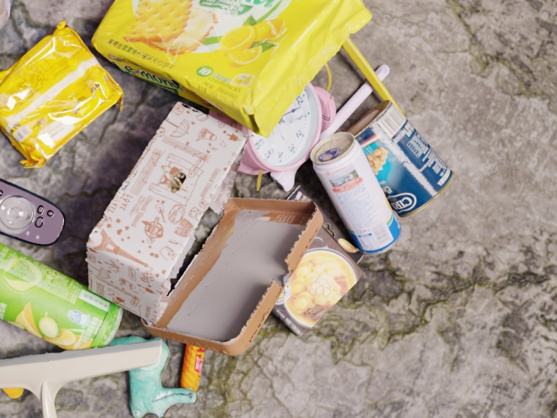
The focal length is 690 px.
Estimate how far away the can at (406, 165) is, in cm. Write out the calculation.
Opposite edges: (361, 116), (432, 200)
Actual span ≈ 12.1 cm
Span in pixels = sqrt((432 - 361)^2 + (200 - 116)^2) = 110 px
Distance from the camera = focal length * actual span / span in pixels = 690 * 12.1 / 110 = 75.9 cm
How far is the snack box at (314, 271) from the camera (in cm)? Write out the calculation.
Opposite edges: (287, 196), (363, 273)
Actual span ≈ 11.9 cm
Span in pixels = sqrt((363 - 287)^2 + (273 - 196)^2) = 108 px
Distance from the camera = focal length * actual span / span in pixels = 690 * 11.9 / 108 = 76.0 cm
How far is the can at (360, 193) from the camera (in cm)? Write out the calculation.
Opposite edges: (327, 137), (386, 250)
Actual span ≈ 13.6 cm
Span in pixels = sqrt((386 - 327)^2 + (250 - 137)^2) = 127 px
Distance from the camera = focal length * actual span / span in pixels = 690 * 13.6 / 127 = 73.9 cm
